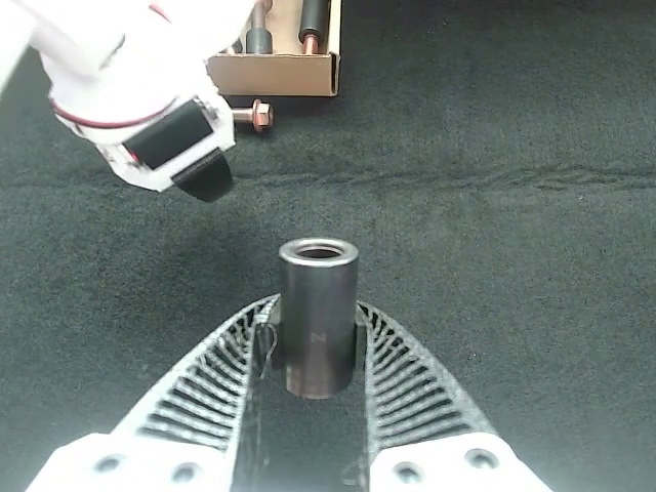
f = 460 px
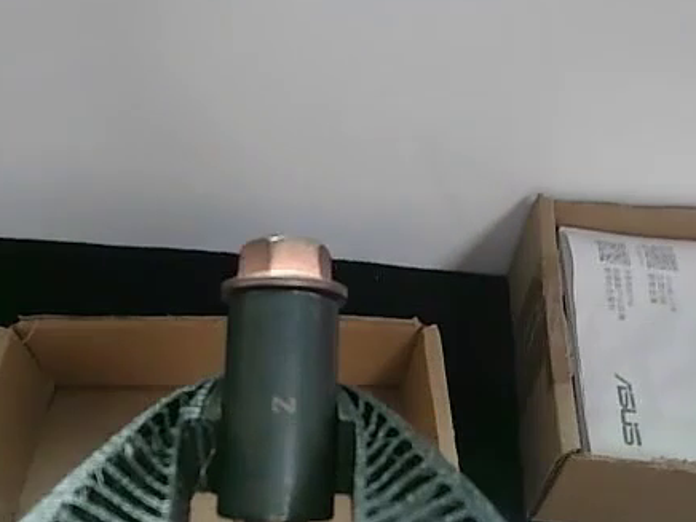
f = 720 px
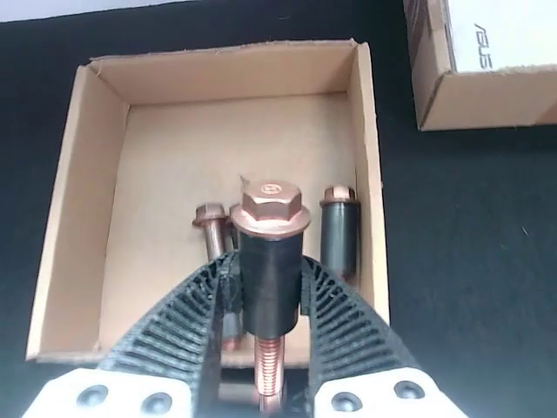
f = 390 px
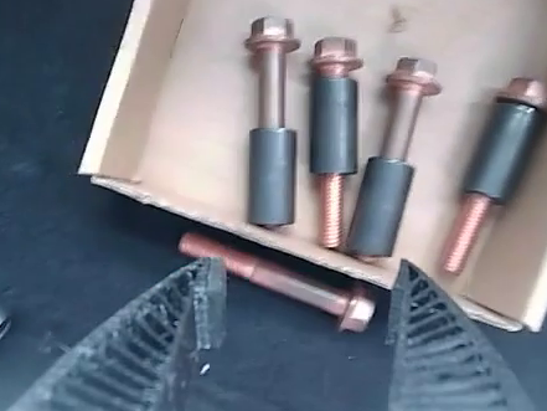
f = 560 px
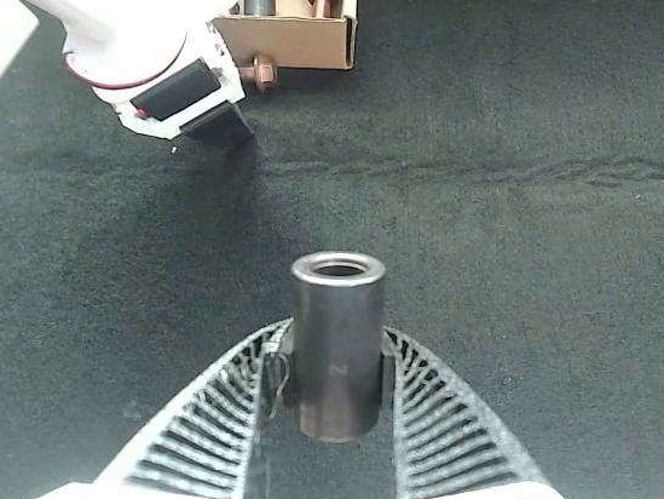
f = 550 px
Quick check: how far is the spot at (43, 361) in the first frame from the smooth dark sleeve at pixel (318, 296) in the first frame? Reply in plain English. About 22.6 cm, straight-line.
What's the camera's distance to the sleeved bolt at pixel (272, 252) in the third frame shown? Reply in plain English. Roughly 10.9 cm.
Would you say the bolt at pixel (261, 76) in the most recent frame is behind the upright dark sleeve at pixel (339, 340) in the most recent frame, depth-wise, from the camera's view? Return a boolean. true
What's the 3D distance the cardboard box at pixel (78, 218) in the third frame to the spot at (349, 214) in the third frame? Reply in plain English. They're about 13.1 cm apart.
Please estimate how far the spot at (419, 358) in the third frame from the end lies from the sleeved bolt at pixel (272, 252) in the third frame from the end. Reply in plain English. I get 11.9 cm.
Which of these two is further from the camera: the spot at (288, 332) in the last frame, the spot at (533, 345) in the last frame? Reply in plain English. I think the spot at (533, 345) in the last frame.
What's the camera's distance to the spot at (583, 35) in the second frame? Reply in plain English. The depth is 23.3 cm.
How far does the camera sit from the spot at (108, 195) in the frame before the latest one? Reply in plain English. 20.8 cm, roughly.
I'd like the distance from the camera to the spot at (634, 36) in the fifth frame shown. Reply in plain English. Somewhere near 32.4 cm.
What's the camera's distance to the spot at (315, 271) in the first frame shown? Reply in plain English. It's 11.2 cm away.
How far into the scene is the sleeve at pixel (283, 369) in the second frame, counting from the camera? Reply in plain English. About 11.6 cm.
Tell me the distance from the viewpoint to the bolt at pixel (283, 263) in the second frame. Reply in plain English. Its depth is about 12.0 cm.
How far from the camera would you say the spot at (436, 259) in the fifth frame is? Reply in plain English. About 27.8 cm from the camera.
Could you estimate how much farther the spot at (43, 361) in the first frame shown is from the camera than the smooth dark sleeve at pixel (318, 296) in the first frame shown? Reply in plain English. Looks like 15.2 cm.
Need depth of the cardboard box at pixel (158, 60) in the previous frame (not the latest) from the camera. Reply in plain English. It's roughly 18.8 cm from the lens.
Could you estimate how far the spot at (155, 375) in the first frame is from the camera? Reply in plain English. Looks like 26.0 cm.
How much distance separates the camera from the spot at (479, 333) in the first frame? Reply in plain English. About 26.1 cm from the camera.
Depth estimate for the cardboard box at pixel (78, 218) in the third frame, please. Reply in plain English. It's 19.2 cm away.
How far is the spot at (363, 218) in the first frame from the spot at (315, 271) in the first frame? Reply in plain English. Looks like 18.1 cm.
